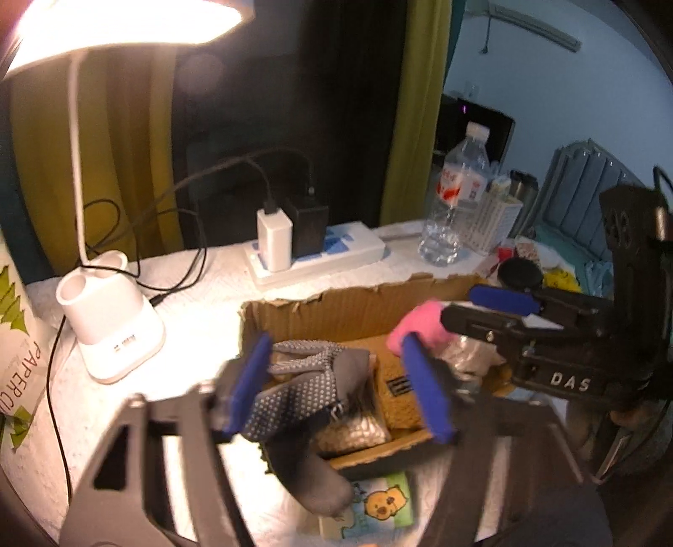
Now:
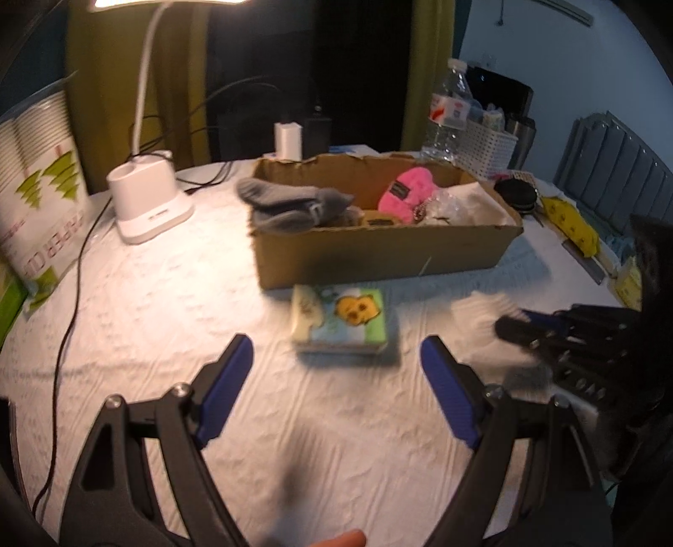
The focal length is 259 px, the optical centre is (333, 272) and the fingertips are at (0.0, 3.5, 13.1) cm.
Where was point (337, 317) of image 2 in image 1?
[367, 516]
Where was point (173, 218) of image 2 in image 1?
[144, 354]
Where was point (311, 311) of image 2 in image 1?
[341, 516]
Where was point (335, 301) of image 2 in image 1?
[363, 500]
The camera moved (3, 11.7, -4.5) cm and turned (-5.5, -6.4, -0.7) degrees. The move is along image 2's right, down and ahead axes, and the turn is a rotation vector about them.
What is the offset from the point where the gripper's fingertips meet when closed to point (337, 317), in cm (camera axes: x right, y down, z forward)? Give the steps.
Match in image 1: (367, 516)
Lens distortion: too large to triangulate
Depth by eye: about 16.6 cm
Right of the camera = (x - centre x) * depth / focal length = (337 - 333) * 16.6 / 259 = 0.3 cm
Down from the camera = (y - centre y) * depth / focal length = (317 - 272) * 16.6 / 259 = 2.9 cm
From the fingertips = (right, down, depth) - fingertips = (0.3, 2.9, 16.6) - (0.0, 3.5, 13.1) = (0.3, -0.6, 3.5) cm
Between the fingers? no
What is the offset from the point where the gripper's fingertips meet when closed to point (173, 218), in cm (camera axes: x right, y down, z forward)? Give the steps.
Match in image 1: (144, 354)
Lens distortion: too large to triangulate
Depth by eye: about 25.5 cm
Right of the camera: about -18.7 cm
Down from the camera: about -6.2 cm
From the fingertips = (right, down, depth) - fingertips = (-18.7, -6.2, 25.5) - (0.0, 3.5, 13.1) = (-18.7, -9.7, 12.4) cm
Between the fingers? no
